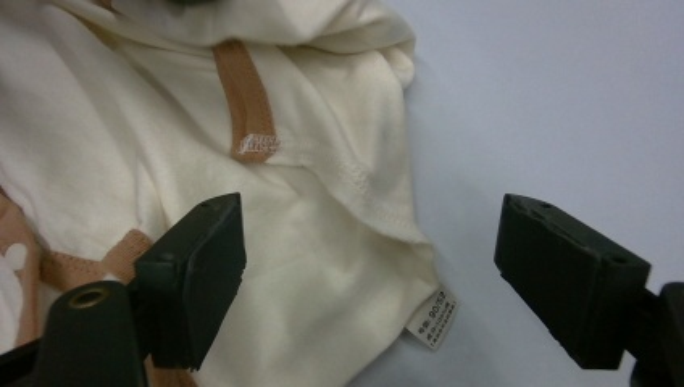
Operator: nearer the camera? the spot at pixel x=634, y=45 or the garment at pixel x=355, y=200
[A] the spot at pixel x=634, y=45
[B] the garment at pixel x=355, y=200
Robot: B
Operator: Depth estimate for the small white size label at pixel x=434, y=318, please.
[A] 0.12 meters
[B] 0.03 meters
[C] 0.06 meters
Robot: A
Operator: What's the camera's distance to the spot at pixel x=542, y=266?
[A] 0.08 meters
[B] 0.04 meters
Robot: A
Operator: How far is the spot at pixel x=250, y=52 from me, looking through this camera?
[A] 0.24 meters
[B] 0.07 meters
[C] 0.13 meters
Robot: C
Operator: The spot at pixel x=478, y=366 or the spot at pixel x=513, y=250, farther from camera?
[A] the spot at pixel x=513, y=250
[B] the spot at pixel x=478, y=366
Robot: B
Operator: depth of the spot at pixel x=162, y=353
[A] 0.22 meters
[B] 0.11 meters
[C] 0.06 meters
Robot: C
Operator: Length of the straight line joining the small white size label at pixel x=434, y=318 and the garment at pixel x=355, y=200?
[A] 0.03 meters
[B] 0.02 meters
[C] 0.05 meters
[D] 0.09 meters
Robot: C
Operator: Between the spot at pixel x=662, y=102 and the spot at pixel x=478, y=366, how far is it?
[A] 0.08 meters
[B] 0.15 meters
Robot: B
